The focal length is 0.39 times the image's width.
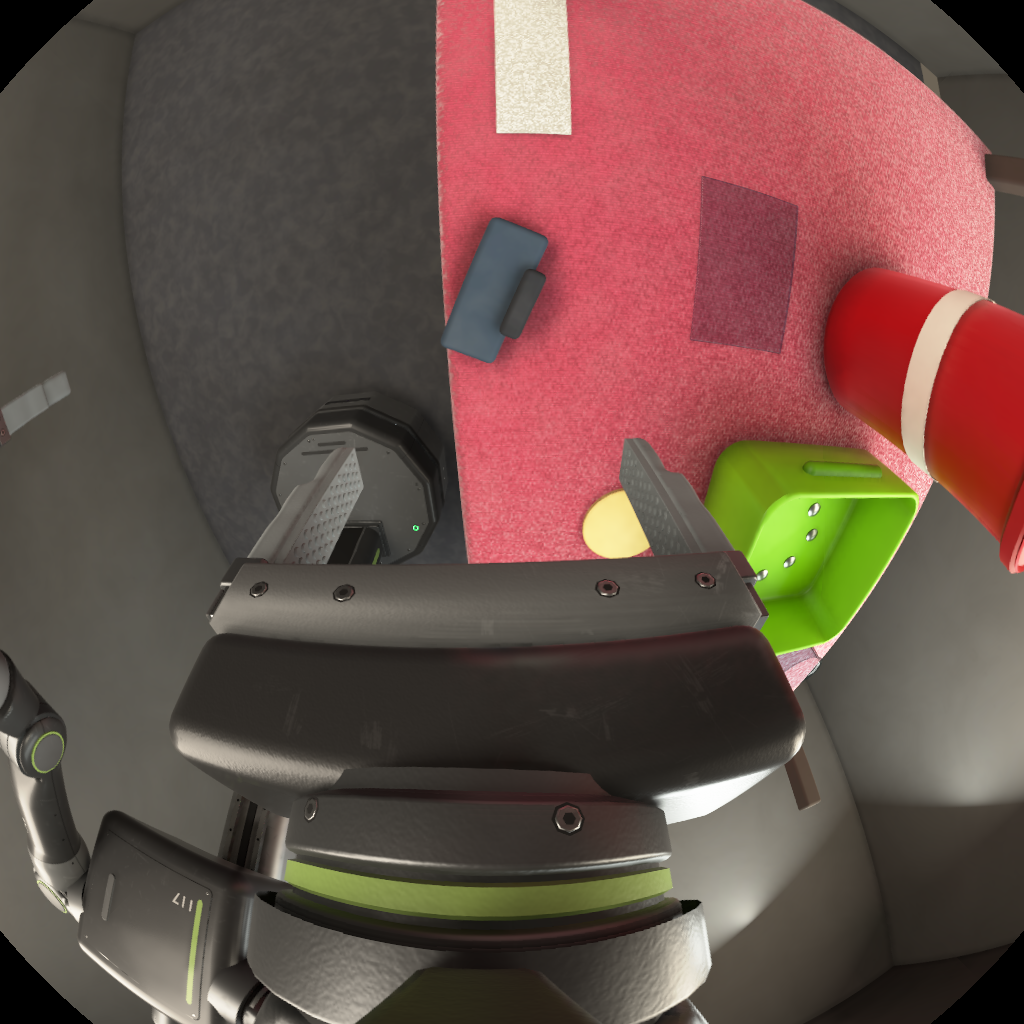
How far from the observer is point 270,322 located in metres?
0.96

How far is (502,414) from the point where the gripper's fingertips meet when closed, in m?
0.22

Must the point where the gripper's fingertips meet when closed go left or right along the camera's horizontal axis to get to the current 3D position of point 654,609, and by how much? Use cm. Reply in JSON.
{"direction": "right", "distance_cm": 3.5}

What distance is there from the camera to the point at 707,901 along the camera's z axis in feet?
3.25

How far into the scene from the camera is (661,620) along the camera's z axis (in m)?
0.07

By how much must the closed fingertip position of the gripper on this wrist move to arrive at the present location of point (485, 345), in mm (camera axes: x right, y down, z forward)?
(-12, -117, 148)

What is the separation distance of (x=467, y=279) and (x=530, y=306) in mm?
55

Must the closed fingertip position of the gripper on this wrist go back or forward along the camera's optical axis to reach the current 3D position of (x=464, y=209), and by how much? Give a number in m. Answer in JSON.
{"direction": "forward", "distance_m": 0.095}

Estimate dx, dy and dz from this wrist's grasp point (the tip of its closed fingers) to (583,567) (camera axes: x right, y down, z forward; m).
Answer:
(0.024, 0.032, -0.085)

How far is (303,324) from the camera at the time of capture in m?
0.98

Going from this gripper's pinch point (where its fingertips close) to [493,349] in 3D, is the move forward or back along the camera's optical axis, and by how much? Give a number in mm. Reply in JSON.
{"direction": "forward", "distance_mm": 151}

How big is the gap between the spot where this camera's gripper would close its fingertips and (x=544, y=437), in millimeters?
231

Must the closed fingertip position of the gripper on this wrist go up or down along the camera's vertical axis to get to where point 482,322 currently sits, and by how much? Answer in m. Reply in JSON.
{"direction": "up", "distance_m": 0.133}

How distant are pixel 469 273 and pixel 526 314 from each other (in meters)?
0.06

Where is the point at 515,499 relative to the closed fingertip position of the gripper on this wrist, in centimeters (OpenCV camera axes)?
(1.3, 0.7, 26.4)

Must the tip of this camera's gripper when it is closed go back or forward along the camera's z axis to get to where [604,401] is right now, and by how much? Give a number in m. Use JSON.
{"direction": "forward", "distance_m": 0.200}

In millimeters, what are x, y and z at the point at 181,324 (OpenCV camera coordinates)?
(-1119, -635, 914)

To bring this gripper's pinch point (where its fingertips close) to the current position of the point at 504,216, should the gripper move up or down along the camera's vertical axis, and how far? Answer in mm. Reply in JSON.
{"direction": "up", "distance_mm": 219}

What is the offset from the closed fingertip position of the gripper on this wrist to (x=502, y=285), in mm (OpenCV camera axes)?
(2, -159, 119)

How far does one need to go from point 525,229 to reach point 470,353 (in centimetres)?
11.4
